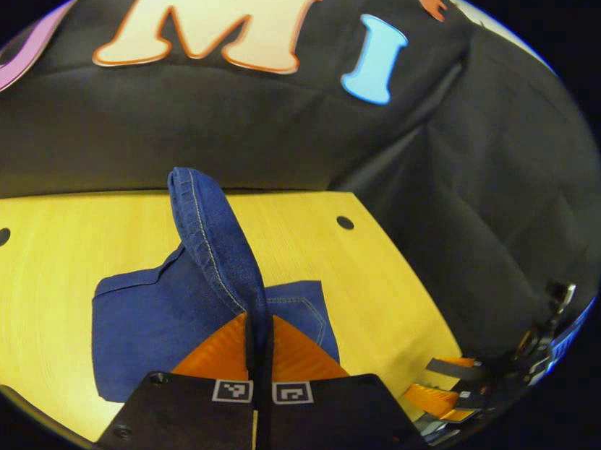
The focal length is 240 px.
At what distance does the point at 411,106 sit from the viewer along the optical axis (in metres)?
0.536

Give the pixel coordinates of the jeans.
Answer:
[150, 323]

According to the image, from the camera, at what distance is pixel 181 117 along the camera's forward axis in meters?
0.330

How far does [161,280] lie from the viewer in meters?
0.277

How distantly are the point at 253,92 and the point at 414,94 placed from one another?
46.3cm

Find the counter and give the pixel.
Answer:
(41, 265)

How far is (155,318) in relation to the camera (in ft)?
0.748

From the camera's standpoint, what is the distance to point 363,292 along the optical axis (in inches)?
17.70

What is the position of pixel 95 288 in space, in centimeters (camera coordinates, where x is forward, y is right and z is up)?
(23.7, -30.9, -11.4)

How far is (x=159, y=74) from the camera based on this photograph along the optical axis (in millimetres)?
243

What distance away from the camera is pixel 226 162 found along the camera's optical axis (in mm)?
455

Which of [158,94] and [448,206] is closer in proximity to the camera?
[158,94]

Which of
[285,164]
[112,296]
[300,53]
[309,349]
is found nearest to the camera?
[309,349]

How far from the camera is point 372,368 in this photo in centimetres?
32.3

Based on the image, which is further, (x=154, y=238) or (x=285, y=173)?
(x=285, y=173)

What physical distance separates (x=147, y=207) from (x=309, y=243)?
353 mm

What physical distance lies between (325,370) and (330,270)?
37.9cm

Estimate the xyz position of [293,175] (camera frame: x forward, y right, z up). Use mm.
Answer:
(568, -16, 140)

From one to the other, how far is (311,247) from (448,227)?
58.5 centimetres
